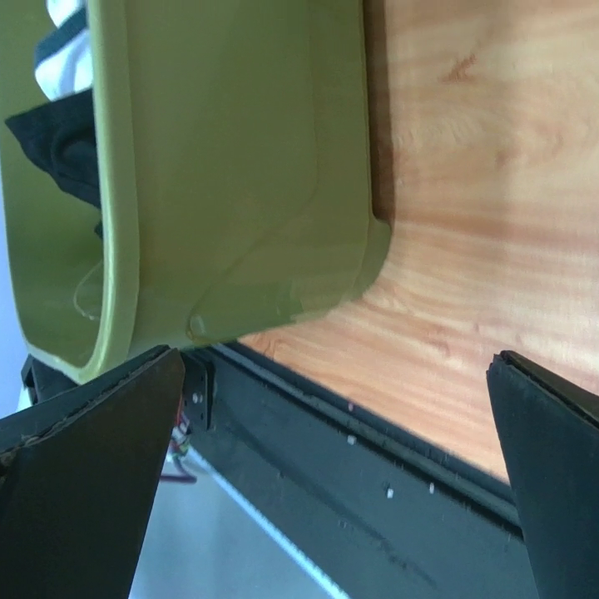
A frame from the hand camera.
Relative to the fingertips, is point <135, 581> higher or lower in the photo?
In the photo, point <135, 581> appears lower than the fingertips.
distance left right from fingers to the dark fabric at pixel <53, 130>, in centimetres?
16.5 cm left.
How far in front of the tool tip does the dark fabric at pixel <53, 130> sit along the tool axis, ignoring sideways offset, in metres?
That'd be 0.195 m.
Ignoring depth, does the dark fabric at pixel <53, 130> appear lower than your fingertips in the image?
No.
